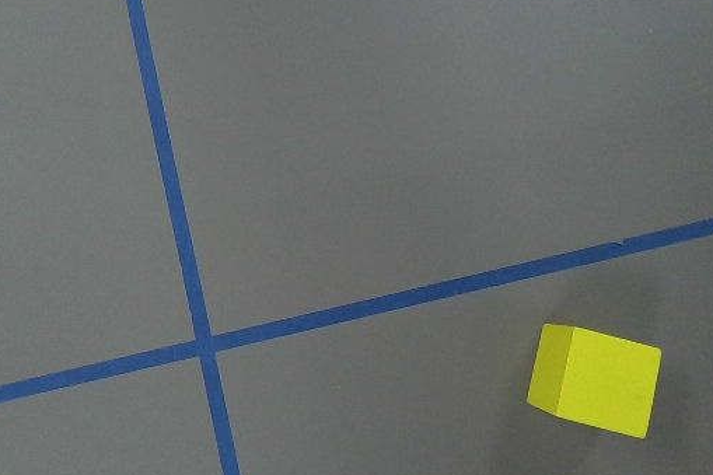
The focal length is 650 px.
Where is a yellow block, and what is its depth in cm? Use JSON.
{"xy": [594, 379], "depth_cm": 35.2}
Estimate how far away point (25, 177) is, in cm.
41.9
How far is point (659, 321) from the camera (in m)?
0.404
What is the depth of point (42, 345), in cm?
40.6
